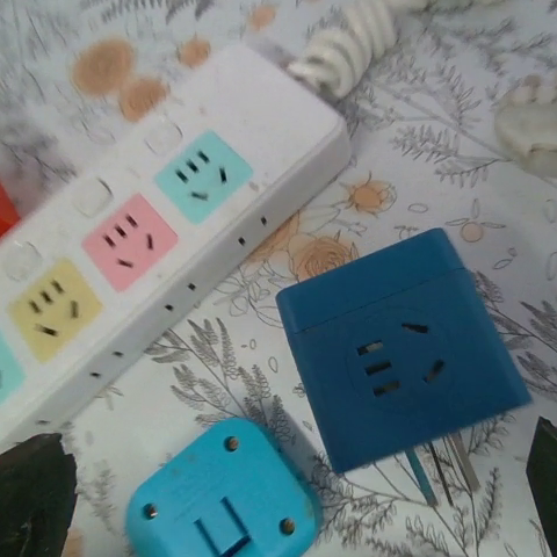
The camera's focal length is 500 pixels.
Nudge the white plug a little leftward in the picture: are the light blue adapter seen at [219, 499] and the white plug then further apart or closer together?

closer together

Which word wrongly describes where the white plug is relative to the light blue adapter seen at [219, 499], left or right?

left

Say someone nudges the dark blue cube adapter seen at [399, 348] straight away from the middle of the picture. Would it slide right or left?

right

